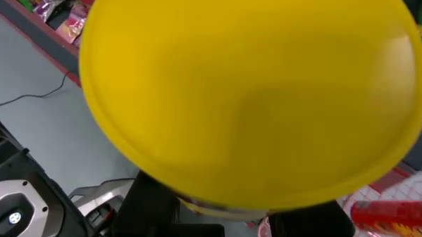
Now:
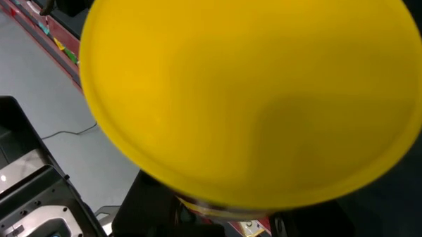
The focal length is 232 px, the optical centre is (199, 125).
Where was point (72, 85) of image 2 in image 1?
[31, 48]
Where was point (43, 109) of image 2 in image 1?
[1, 73]
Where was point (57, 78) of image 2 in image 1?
[14, 41]
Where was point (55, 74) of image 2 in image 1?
[11, 37]
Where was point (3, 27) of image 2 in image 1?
out of view
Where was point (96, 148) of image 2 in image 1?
[64, 110]
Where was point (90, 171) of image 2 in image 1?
[59, 132]
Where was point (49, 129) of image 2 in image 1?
[10, 94]
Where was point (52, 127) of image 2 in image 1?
[13, 92]
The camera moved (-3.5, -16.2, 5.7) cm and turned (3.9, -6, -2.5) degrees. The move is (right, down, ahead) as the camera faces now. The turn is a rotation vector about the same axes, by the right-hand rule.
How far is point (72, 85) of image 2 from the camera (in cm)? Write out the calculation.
In image 1: (31, 48)
Lens distortion: small
Without the rotation = (31, 48) rotated by (-3.9, 6, 2.5) degrees = (71, 63)
Shift in y = 63 − 85 = -22 px
Pixels from centre = 63 − 125 = -62 px
Depth = (focal length × move down − pixels from centre × move ahead) ÷ shift = (232 × (-16.2) − (-62) × 5.7) ÷ (-22) = (-3758.4 − (-353.4)) ÷ (-22) = -3405 ÷ (-22) = 154.8 cm
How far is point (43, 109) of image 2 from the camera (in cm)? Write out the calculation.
In image 1: (1, 73)
Lens distortion: small
Without the rotation = (1, 73) rotated by (-3.9, 6, 2.5) degrees = (44, 85)
Shift in y = 85 − 109 = -24 px
Pixels from centre = 85 − 125 = -40 px
Depth = (focal length × move down − pixels from centre × move ahead) ÷ shift = (232 × (-16.2) − (-40) × 5.7) ÷ (-24) = (-3758.4 − (-228)) ÷ (-24) = -3530.4 ÷ (-24) = 147.1 cm
